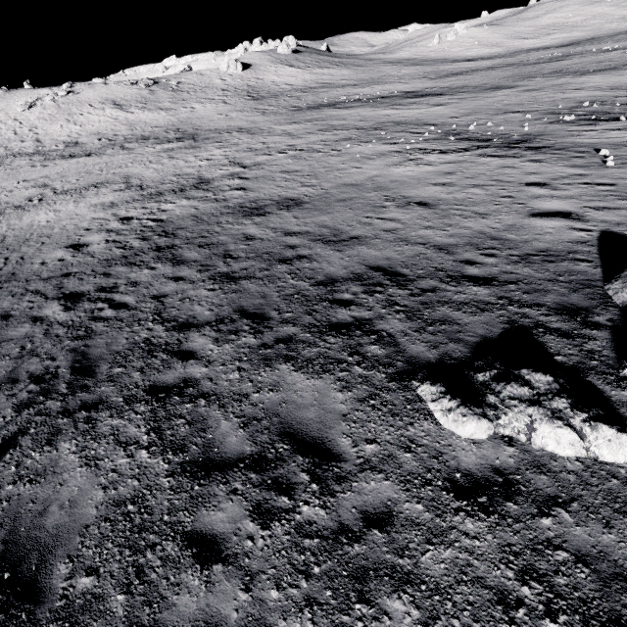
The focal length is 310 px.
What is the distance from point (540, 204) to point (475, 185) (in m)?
2.98

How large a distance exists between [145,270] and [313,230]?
6.38 meters

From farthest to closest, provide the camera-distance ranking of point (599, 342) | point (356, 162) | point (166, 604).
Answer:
point (356, 162), point (599, 342), point (166, 604)

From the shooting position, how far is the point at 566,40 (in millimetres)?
70312

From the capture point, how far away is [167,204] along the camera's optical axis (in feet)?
57.4

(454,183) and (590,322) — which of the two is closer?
(590,322)

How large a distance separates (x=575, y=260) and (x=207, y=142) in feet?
96.5

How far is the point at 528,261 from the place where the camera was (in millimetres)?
9055

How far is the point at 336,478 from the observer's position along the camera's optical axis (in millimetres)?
4684

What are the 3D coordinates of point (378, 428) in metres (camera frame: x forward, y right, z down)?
(5.24, 1.09, 1.92)

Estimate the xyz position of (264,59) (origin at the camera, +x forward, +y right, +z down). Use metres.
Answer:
(63.81, -10.07, -51.75)

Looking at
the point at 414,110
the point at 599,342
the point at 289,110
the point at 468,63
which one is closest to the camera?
the point at 599,342

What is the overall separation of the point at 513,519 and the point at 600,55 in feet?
216

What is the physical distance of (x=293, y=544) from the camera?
4090 mm

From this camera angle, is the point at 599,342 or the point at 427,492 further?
the point at 599,342

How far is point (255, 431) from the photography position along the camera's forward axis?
18.0 ft

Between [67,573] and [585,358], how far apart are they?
892 cm

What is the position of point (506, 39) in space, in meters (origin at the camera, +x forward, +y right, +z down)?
(78.31, 48.33, -68.40)

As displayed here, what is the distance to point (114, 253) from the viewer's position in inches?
517

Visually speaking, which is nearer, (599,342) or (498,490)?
(498,490)

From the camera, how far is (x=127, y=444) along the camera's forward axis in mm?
5527

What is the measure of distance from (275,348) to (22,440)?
4.97 m

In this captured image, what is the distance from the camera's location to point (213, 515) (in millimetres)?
4469
